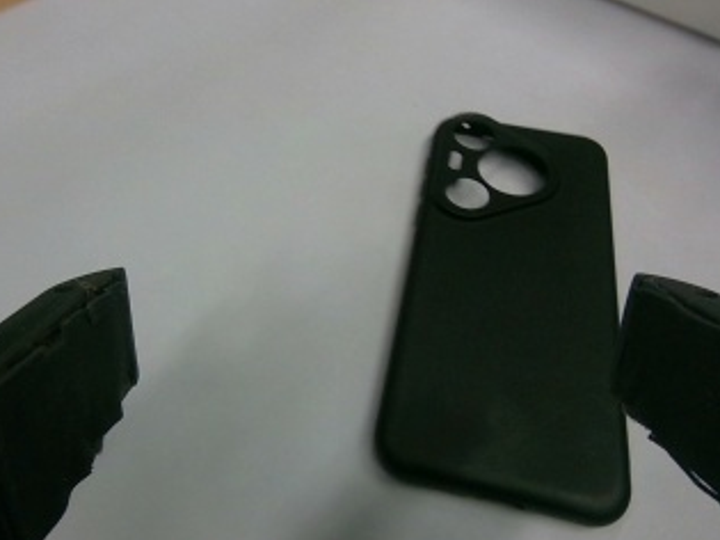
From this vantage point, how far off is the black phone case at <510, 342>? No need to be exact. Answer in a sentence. The distance between the camera and the black phone case at <510, 342> comes out to 18 centimetres.
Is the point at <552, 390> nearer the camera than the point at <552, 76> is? Yes.
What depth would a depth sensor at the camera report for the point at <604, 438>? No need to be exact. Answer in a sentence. Looking through the camera, the point at <604, 438> is about 16 centimetres away.
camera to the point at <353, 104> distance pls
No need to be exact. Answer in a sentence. The z-distance from the camera to the point at <353, 104> is 25 centimetres.
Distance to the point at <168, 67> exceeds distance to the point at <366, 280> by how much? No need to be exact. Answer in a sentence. Relative to the camera, the point at <168, 67> is deeper than the point at <366, 280> by 7 centimetres.
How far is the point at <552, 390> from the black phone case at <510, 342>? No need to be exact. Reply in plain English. Straight-line distance, the point at <552, 390> to the black phone case at <510, 342>: 2 centimetres.
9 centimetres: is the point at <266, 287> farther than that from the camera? Yes.
